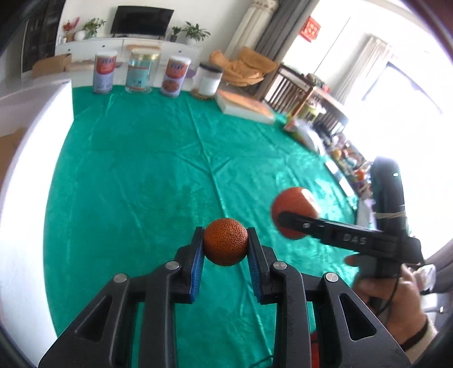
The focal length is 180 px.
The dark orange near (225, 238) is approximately 2.8 cm in width.
